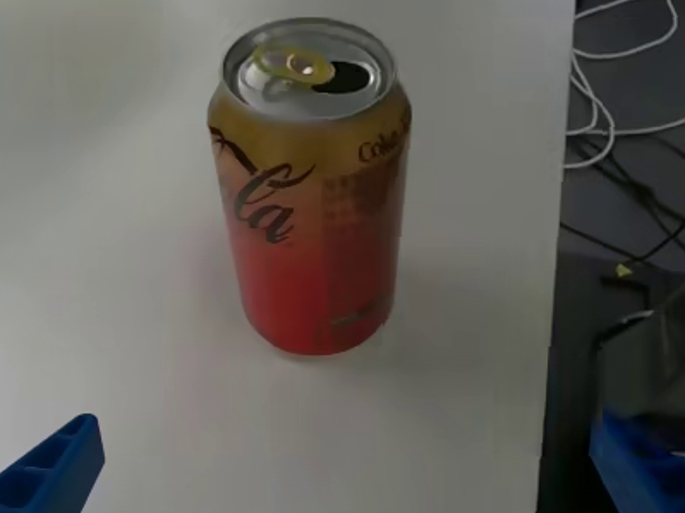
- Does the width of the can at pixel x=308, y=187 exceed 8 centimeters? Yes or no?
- no
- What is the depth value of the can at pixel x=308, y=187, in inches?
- 8.0 inches
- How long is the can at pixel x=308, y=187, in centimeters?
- 13.0 centimeters
